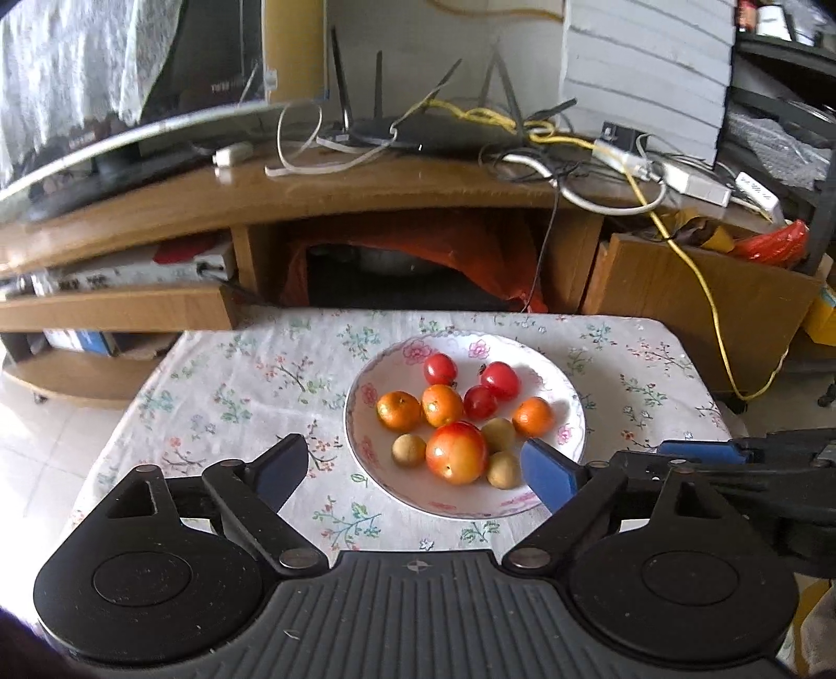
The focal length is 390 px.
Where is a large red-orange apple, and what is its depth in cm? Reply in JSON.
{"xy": [456, 453], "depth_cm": 25.1}
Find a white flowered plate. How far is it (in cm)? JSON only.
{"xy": [566, 402], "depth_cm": 30.1}
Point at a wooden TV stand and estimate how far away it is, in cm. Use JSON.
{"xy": [313, 194], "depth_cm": 35.5}
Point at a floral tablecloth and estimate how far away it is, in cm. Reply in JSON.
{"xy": [234, 396], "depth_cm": 33.3}
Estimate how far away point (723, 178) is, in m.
0.506
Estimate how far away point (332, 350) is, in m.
0.390
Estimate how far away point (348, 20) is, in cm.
51.1
